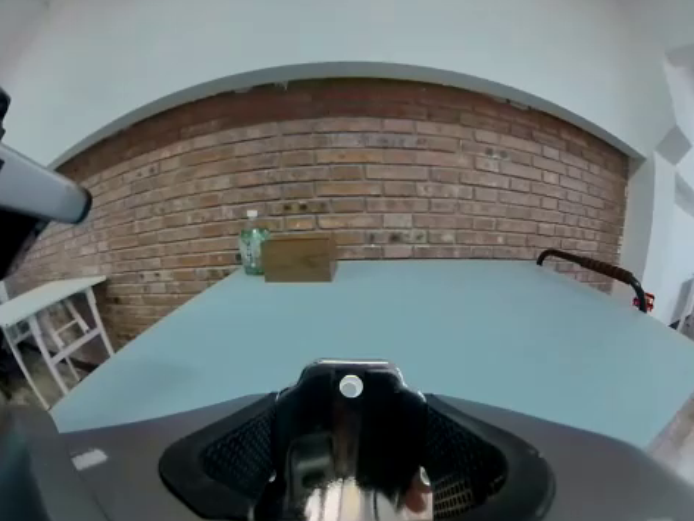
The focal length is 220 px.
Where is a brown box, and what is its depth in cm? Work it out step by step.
Pixel: (306, 258)
Edges: (262, 257), (335, 257)
Apparent size = 335 − 262 = 73 px
Physical size ≈ 19.9 cm
Depth = focal length × physical size ÷ apparent size = 220 × 19.9 ÷ 73 = 60.0 cm
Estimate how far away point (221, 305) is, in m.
0.457
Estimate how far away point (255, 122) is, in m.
0.646
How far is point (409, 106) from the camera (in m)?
0.639
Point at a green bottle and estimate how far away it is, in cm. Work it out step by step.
Pixel: (250, 236)
Edges: (248, 272), (257, 218)
Apparent size = √((257 − 248)² + (272 − 218)²) = 55 px
Physical size ≈ 16.7 cm
Depth = focal length × physical size ÷ apparent size = 220 × 16.7 ÷ 55 = 66.8 cm
